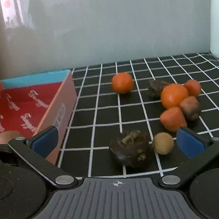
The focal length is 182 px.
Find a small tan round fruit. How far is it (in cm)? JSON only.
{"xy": [163, 143], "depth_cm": 18.7}
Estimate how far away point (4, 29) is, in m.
0.48
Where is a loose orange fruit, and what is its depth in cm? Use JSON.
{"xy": [122, 82], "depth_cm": 31.7}
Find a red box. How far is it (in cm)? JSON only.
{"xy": [60, 110], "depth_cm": 23.9}
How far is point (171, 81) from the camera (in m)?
0.36
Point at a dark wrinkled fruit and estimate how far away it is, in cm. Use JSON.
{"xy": [130, 148], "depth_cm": 18.0}
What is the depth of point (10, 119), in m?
0.29
